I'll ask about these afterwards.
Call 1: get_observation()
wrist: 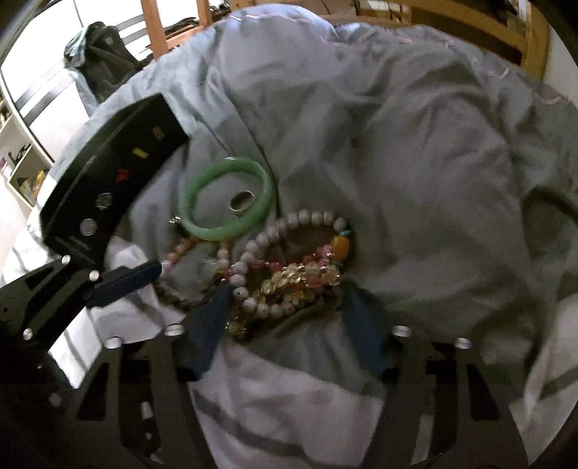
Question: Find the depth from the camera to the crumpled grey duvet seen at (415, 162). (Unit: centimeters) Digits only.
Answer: 10.7

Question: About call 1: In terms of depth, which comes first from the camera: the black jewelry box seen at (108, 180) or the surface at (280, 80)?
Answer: black jewelry box seen at (108, 180)

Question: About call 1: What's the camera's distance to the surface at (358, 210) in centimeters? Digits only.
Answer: 12.5

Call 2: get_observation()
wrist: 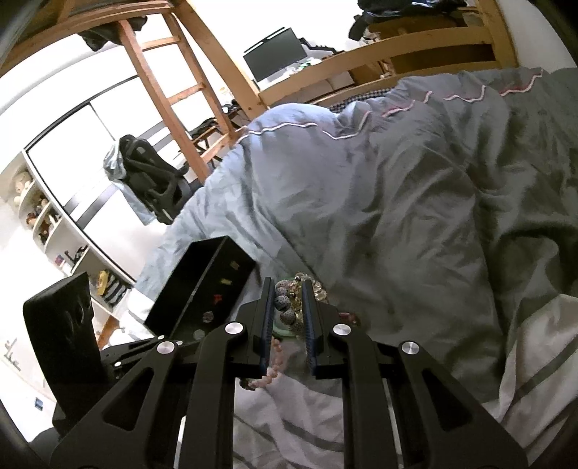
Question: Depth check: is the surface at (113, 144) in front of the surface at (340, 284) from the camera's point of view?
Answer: No

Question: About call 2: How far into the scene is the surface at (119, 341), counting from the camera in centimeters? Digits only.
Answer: 29.3

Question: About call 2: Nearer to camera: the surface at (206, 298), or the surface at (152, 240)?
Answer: surface at (206, 298)

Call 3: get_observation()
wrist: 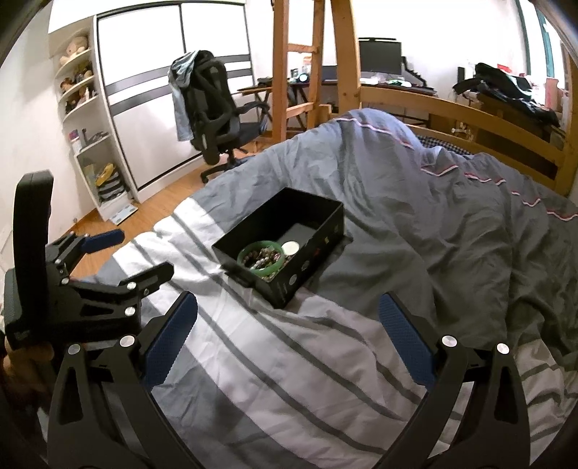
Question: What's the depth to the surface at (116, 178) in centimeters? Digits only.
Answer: 160.8

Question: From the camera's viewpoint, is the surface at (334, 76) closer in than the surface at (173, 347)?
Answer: No

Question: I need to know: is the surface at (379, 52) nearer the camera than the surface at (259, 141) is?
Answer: Yes

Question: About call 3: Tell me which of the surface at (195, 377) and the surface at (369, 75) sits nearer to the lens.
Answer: surface at (195, 377)

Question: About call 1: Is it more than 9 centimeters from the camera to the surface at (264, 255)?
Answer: Yes

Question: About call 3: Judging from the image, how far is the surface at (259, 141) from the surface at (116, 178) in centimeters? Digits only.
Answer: 160.2

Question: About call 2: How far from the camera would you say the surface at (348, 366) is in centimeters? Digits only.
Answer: 6.0

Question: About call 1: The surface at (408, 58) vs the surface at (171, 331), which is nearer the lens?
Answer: surface at (171, 331)

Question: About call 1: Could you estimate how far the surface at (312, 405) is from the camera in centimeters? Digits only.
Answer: 8.1

